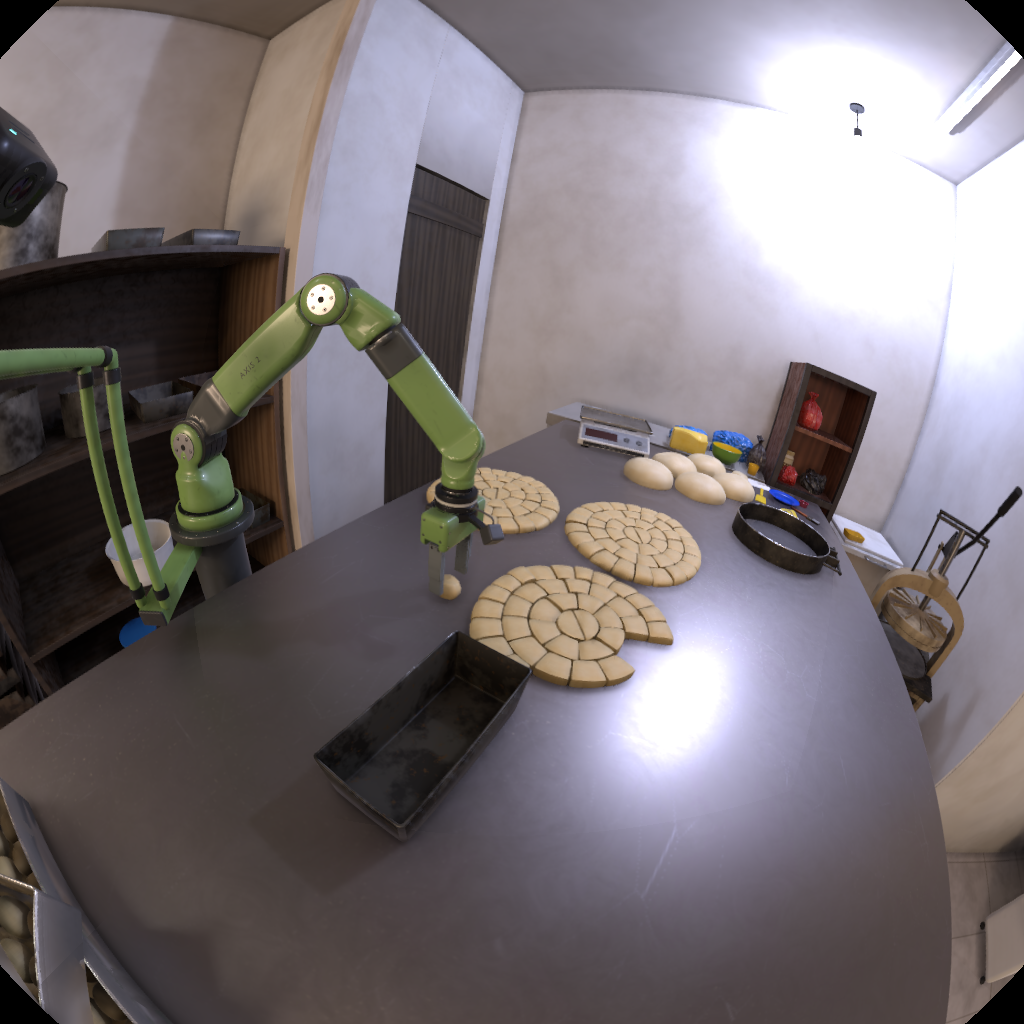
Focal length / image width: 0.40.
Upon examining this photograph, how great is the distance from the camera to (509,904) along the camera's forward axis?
26.3 cm

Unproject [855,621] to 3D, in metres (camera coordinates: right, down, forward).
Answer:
(0.836, 0.267, 0.734)

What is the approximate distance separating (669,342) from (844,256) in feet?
3.754

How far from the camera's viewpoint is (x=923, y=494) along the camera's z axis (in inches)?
51.84

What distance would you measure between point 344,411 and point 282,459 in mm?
353

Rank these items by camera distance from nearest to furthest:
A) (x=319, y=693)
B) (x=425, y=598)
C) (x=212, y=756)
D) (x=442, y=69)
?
(x=212, y=756) < (x=319, y=693) < (x=425, y=598) < (x=442, y=69)

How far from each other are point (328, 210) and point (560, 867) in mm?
1853

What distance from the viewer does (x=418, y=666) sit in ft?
1.421

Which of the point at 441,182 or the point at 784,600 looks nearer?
the point at 784,600

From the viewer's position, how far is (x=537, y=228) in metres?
2.024

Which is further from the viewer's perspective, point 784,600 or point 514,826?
point 784,600

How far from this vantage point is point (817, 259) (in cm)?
141.1

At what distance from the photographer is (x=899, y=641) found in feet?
3.292

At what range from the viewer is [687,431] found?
1729 millimetres

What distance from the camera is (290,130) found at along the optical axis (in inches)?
39.05

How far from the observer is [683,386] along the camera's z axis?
201.9cm

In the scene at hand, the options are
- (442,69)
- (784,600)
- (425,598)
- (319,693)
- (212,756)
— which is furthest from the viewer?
(442,69)

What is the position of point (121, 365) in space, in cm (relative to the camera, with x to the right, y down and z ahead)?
(-152.7, -57.3, 102.0)

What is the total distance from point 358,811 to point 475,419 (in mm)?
2533

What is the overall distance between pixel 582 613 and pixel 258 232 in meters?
1.913

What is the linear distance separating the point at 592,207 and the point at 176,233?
216.6cm

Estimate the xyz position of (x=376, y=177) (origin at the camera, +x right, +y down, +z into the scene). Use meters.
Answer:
(-0.556, -1.373, 1.236)

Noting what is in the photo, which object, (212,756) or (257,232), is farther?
(257,232)
